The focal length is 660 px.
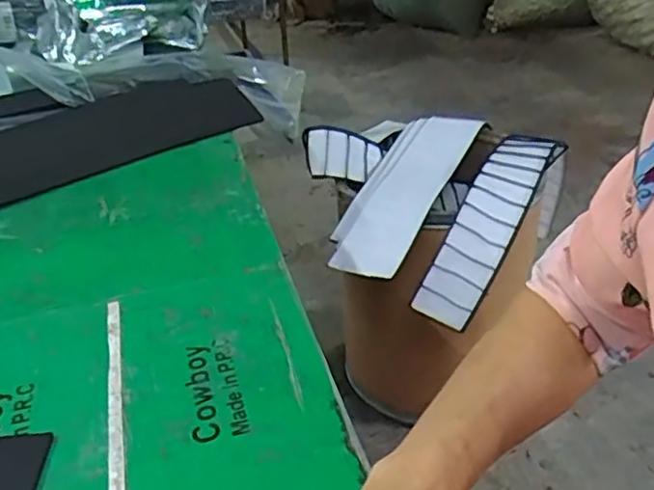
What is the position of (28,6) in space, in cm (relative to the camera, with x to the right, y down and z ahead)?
(-59.7, -47.8, 131.4)

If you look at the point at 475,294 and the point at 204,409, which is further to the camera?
the point at 475,294

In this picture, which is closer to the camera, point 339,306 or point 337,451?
point 337,451

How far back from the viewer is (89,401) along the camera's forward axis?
0.48 meters

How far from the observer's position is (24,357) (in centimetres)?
52.8

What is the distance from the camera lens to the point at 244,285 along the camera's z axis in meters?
0.60

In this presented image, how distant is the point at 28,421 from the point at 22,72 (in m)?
0.65

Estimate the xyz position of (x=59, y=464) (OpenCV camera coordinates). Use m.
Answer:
(-0.177, 0.145, 0.436)

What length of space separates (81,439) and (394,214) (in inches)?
26.94

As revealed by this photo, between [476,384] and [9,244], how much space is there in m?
0.52

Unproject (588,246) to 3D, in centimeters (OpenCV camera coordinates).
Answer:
(14.2, 0.1, 35.5)

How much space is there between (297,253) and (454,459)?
1.57 meters

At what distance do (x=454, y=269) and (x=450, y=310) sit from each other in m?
0.06

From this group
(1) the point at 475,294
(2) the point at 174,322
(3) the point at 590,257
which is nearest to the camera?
(3) the point at 590,257

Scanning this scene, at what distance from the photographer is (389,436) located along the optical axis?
132.8 cm

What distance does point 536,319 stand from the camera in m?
0.38

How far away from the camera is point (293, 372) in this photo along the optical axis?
499 mm

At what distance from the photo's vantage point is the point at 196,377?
1.644 feet

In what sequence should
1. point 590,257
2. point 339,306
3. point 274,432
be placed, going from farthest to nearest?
point 339,306, point 274,432, point 590,257

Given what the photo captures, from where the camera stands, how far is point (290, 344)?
1.733 feet

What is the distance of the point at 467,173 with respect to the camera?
1255 millimetres

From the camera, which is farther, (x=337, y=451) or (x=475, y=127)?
(x=475, y=127)

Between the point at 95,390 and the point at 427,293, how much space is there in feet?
2.08
